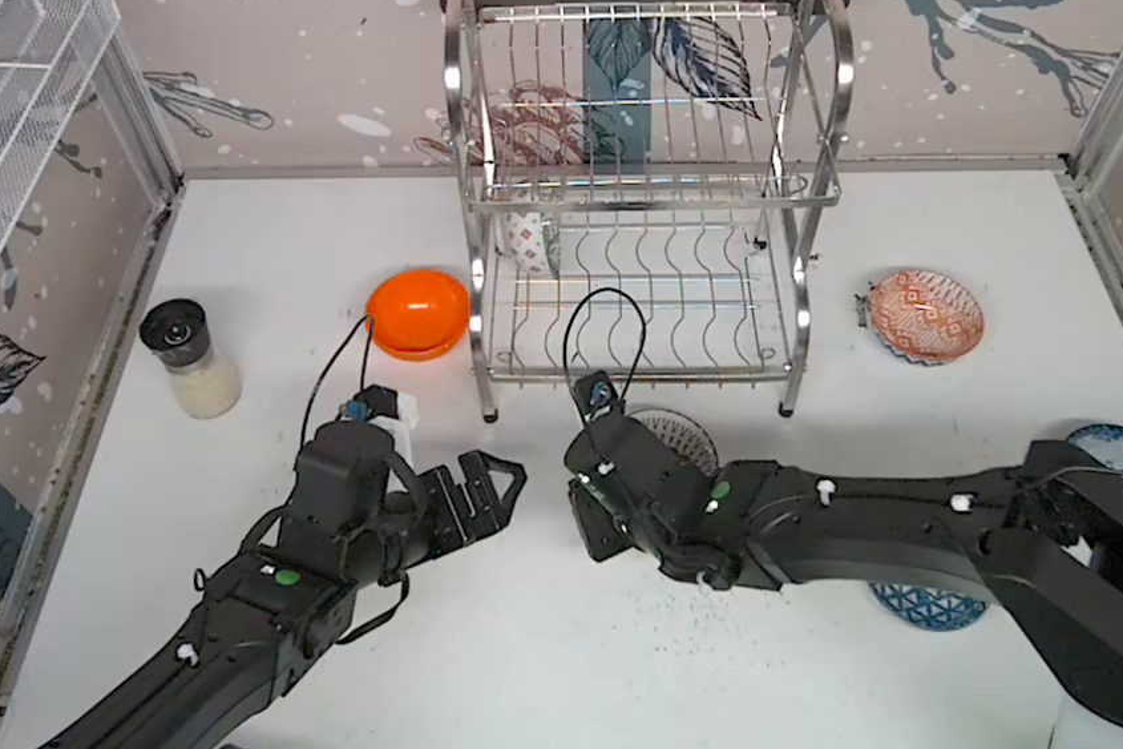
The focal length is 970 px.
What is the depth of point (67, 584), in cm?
89.9
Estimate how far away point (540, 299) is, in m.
1.038
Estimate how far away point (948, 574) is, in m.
0.534
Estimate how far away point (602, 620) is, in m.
0.869
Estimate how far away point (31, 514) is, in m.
0.994
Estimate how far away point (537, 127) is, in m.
1.260
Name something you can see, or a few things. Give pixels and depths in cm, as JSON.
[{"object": "salt grinder with black cap", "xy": [178, 337], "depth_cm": 94.2}, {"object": "orange plastic bowl", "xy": [417, 314], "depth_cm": 105.7}]
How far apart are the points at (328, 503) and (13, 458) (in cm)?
51.7
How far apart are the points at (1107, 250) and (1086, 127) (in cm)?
16.1
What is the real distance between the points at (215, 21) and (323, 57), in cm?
12.9
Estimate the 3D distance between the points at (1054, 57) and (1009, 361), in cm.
39.6
